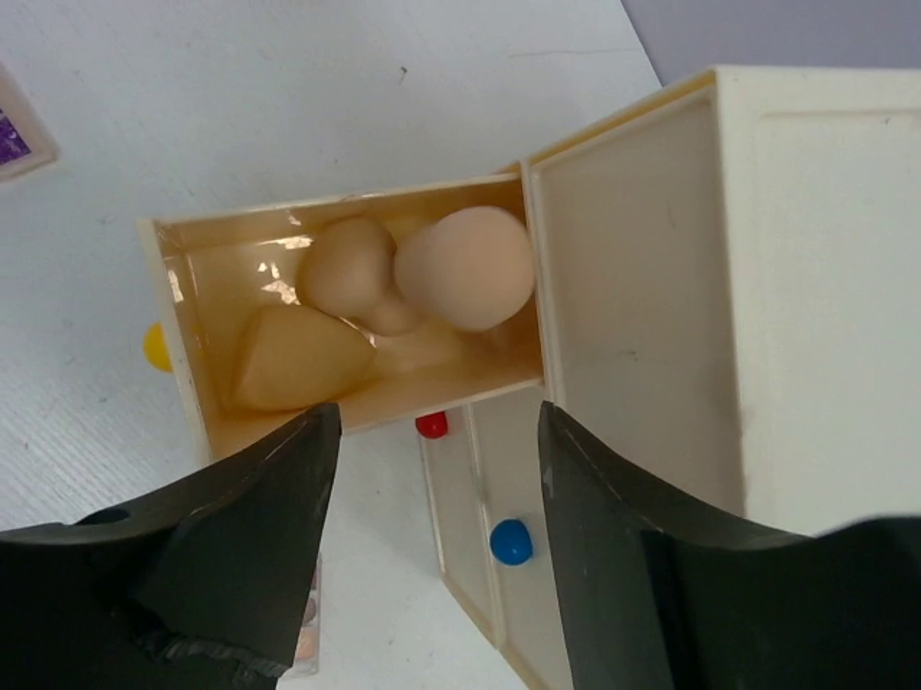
Q1. if the hand moves 0.03 m straight ahead, does it still fall short of the chest at x=806, y=288
A1. no

Q2. Looking down from my wrist, is the chest at x=806, y=288 off to my left?
A2. no

